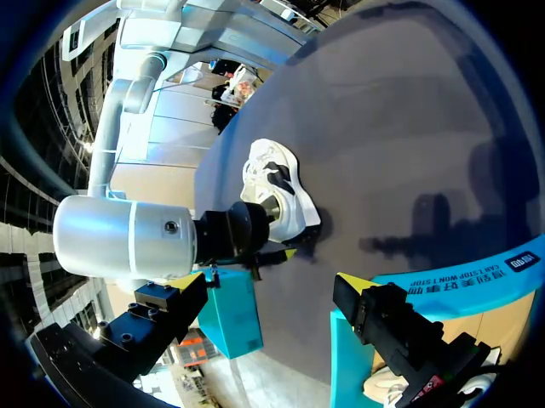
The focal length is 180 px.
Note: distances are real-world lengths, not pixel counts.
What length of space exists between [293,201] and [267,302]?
0.34 metres

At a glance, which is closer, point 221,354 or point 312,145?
point 312,145

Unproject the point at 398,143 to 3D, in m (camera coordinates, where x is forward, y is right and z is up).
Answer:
(0.230, 0.211, 0.108)

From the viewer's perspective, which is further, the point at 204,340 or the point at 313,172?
the point at 204,340

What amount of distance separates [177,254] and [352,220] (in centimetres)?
28.5

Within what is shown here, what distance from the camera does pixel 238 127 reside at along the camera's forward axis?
663mm

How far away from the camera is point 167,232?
0.17 metres

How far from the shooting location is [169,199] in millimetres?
2075

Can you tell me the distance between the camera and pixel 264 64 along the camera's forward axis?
722 millimetres

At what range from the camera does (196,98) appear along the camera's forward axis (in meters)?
2.40

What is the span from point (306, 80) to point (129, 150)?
6.751 feet

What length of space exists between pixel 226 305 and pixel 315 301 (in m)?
0.28

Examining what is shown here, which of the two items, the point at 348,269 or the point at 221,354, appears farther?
the point at 221,354

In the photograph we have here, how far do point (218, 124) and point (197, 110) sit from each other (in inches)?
18.01

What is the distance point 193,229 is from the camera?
0.20 metres

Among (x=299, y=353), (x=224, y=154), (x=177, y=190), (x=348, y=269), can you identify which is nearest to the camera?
(x=348, y=269)

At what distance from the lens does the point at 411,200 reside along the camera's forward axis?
0.22 metres

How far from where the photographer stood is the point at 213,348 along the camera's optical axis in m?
3.21

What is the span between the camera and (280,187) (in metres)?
0.35

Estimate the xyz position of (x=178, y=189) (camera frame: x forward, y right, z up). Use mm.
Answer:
(2144, -1219, 253)

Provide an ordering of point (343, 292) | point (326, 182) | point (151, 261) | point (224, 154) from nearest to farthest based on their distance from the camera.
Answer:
point (343, 292) < point (151, 261) < point (326, 182) < point (224, 154)

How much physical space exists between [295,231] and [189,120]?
107.81 inches

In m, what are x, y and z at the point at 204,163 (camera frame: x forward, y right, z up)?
(1.001, -0.394, 0.267)
